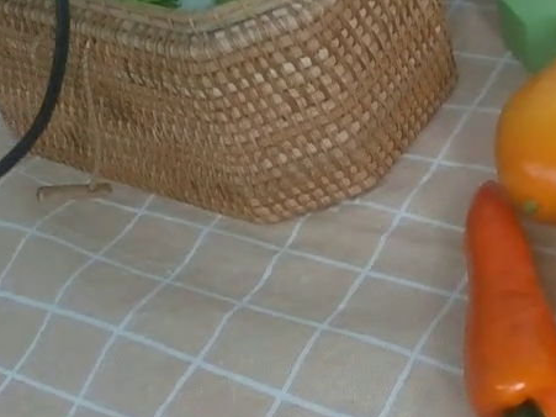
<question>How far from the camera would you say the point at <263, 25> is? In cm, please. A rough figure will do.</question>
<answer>Estimated at 49 cm.</answer>
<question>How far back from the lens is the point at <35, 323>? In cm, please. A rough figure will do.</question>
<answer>About 57 cm from the camera.</answer>
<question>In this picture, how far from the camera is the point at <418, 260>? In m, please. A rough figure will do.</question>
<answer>Maybe 0.53 m.</answer>
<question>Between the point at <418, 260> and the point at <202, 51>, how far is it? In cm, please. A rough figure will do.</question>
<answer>About 14 cm apart.</answer>
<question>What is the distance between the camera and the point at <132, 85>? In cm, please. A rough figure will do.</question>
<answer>Its depth is about 55 cm.</answer>
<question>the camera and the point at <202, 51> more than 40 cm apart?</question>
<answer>yes</answer>
